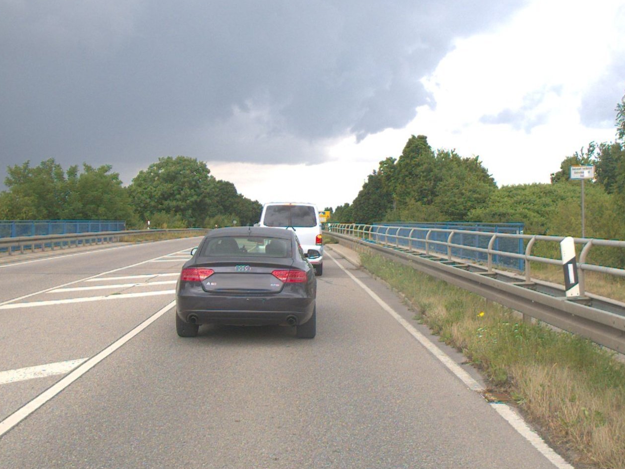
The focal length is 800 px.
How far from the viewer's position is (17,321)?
39.0 ft

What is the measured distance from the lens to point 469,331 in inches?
387

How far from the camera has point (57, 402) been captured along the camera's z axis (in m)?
6.75

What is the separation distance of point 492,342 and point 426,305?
4522mm

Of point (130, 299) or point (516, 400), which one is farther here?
point (130, 299)

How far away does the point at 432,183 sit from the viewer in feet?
185

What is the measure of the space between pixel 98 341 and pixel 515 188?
4901cm

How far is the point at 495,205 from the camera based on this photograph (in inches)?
2097

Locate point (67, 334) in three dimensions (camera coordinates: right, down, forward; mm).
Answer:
(-3234, 1256, 10567)

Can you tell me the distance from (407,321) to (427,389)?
501cm

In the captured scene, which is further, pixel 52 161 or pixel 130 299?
pixel 52 161

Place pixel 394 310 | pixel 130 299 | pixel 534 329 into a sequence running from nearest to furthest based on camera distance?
pixel 534 329 < pixel 394 310 < pixel 130 299

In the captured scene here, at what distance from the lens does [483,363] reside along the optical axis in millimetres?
8441

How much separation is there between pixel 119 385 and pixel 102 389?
0.19 m

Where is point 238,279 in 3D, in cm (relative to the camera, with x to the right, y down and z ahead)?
(-90, 52, 965)

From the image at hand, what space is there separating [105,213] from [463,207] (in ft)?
75.9

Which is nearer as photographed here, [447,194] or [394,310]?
[394,310]

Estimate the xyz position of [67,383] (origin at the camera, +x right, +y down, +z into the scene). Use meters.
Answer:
(-2.28, 1.32, 7.46)

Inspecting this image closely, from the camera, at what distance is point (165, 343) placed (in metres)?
9.86

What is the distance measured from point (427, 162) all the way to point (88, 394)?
51.5 m

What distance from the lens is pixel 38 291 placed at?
55.0 ft

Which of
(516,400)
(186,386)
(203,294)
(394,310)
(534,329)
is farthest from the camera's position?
(394,310)

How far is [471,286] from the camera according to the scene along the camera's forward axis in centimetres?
1232
